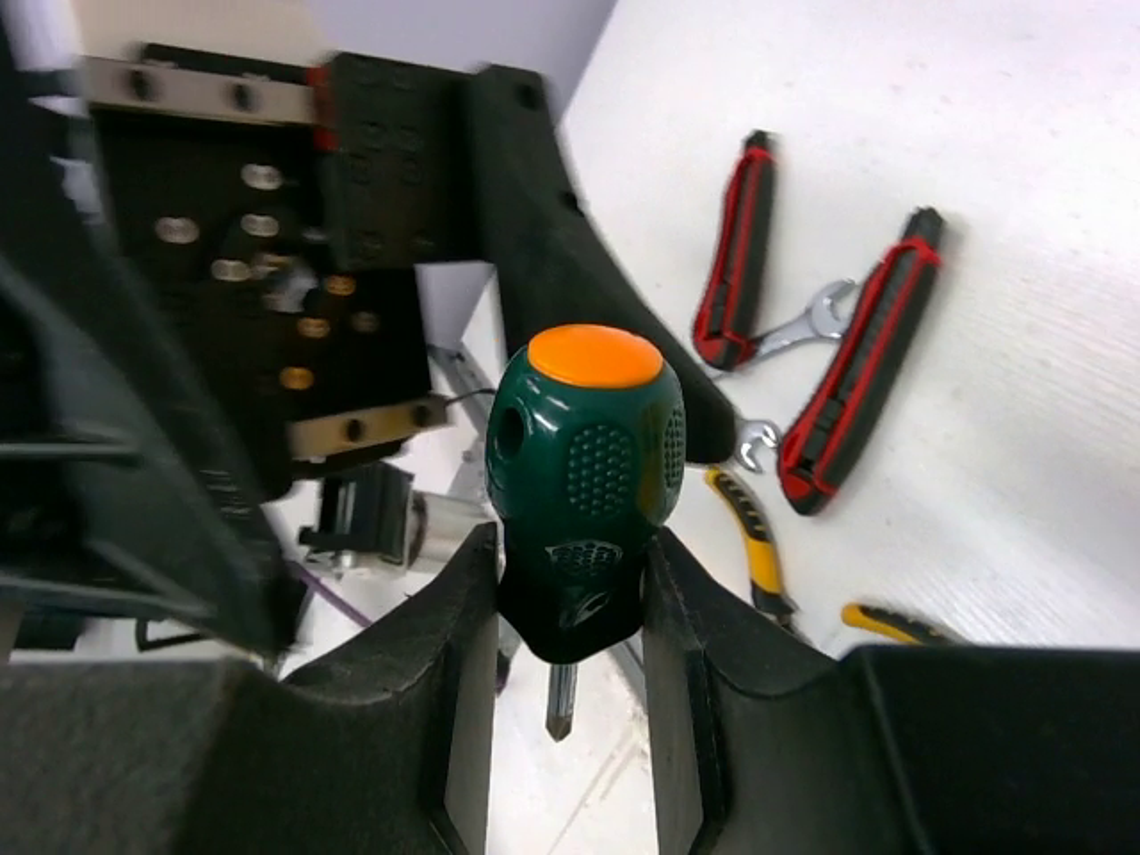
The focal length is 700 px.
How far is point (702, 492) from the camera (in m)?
0.428
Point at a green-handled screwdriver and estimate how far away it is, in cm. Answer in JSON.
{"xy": [588, 414], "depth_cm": 10.8}
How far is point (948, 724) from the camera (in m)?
0.033
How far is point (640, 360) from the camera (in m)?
0.114
